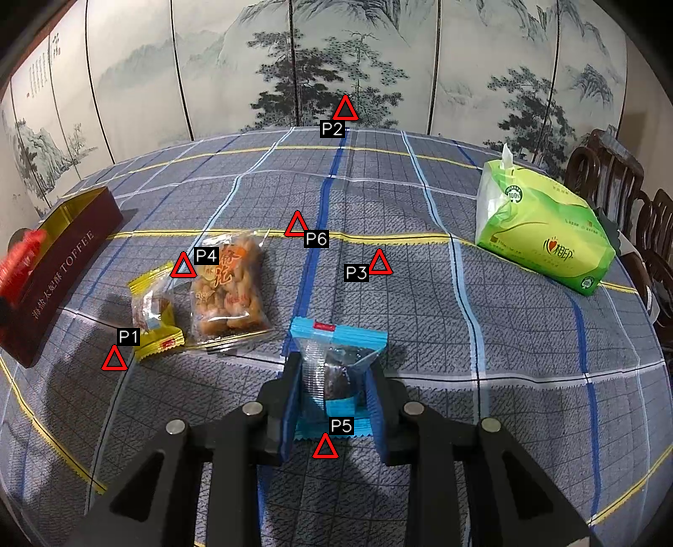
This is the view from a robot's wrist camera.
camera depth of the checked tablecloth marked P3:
0.18 meters
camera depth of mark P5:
0.10 meters
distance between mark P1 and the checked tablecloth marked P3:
0.20 meters
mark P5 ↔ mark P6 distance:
0.17 meters
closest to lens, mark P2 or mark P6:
mark P6
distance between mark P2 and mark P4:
0.85 meters
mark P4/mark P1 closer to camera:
mark P1
